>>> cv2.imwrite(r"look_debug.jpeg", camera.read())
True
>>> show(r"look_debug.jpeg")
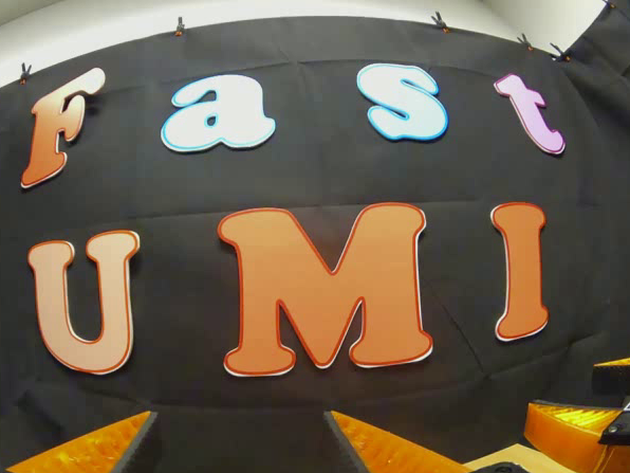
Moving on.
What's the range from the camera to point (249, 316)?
Looks like 56.0cm.
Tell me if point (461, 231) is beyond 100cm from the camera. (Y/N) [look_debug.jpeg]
N
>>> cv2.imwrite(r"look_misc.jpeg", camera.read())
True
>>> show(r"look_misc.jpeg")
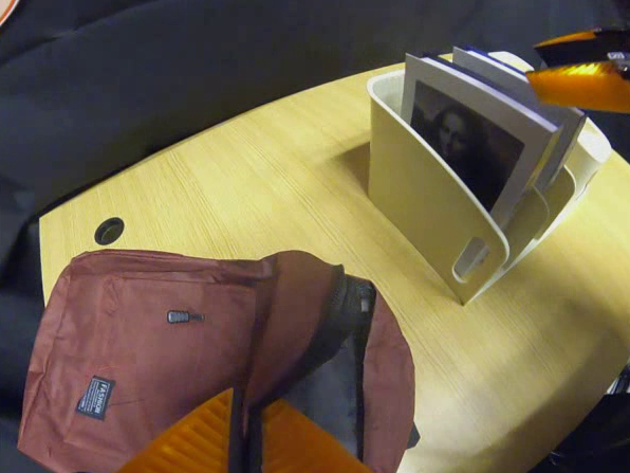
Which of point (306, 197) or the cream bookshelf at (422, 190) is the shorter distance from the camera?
Closer: the cream bookshelf at (422, 190)
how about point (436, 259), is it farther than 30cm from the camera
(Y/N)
Y
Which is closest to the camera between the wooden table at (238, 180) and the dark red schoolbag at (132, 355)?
It looks like the dark red schoolbag is nearer.
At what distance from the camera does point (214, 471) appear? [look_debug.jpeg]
Roughly 50.9cm.
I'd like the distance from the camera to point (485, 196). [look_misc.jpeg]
Approximately 32.3cm.
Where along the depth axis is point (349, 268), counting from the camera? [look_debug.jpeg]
Depth: 59.4cm.
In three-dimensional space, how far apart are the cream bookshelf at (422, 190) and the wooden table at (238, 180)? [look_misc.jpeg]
Around 29.6cm, point to point.
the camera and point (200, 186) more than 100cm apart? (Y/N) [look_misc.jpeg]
N
